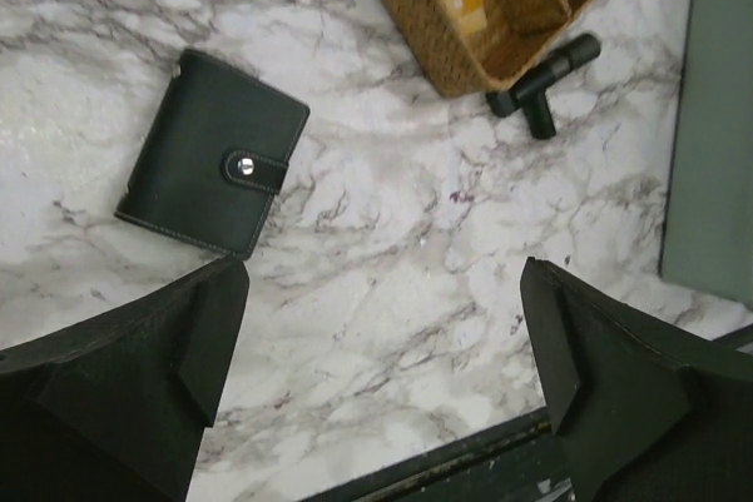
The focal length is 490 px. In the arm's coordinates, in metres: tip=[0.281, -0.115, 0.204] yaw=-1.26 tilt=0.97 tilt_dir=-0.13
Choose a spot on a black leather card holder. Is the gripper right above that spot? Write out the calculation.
Black leather card holder: at (207, 177)
Where the gripper would land: (243, 232)
Error right in the image: about -0.021 m
Error up in the image: about 0.032 m
Image right, in the arm's axes = (cos(yaw), sin(yaw)) = (cos(-1.26), sin(-1.26)) = (0.306, -0.952)
Image up, in the arm's axes = (-sin(yaw), cos(yaw)) = (0.952, 0.306)
Move = error right * image right + error up * image up = -0.021 * (0.306, -0.952) + 0.032 * (0.952, 0.306) = (0.024, 0.030) m
New position = tip + move = (0.281, -0.115) + (0.024, 0.030) = (0.305, -0.085) m
Length of the move = sqrt(0.024^2 + 0.030^2) = 0.038 m
Lined up (within 0.02 m)? 0.038 >= 0.02, so no
